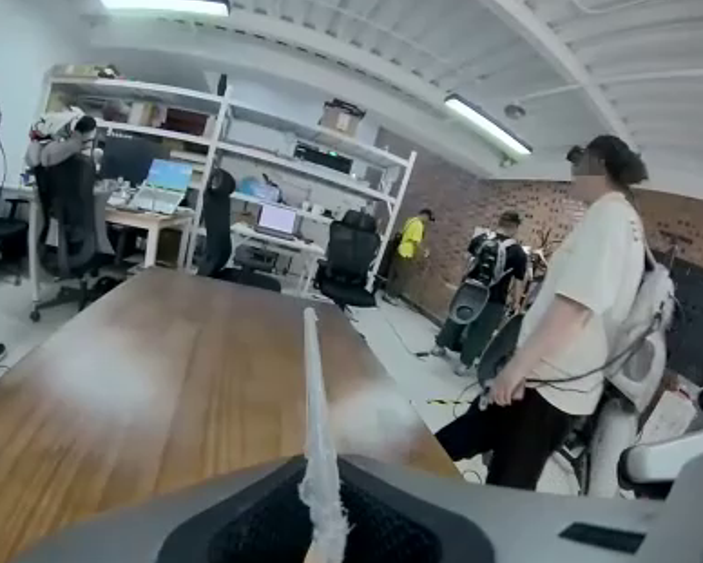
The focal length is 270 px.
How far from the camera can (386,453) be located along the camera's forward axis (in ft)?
1.042

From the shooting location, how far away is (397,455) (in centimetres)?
32.0

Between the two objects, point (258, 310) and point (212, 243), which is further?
point (212, 243)

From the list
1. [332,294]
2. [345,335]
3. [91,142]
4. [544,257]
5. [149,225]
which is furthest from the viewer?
[544,257]

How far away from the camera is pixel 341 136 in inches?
102.86

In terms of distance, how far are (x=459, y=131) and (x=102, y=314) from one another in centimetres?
443.0

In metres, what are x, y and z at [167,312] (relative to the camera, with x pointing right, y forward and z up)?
(-0.359, 0.465, -0.054)

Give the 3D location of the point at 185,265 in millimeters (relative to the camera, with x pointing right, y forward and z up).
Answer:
(-1580, 2364, 187)

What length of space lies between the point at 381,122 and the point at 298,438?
13.191ft

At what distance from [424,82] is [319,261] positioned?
2.527 metres

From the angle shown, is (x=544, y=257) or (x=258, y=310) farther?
(x=544, y=257)

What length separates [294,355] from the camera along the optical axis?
484mm

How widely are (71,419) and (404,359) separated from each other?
8.888ft

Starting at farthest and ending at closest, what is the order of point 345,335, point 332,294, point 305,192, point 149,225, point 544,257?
point 305,192, point 544,257, point 332,294, point 149,225, point 345,335

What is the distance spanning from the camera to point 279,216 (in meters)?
2.486

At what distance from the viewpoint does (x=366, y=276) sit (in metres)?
2.770

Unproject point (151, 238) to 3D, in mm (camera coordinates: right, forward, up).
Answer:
(-1206, 1424, 296)

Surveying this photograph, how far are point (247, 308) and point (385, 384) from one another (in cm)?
36.1

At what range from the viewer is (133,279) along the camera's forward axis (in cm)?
54.7

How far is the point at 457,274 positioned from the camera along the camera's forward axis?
443.5 cm

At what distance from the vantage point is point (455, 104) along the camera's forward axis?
2.479 metres

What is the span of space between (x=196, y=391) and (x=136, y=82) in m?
3.126

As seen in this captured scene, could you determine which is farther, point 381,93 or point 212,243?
point 381,93
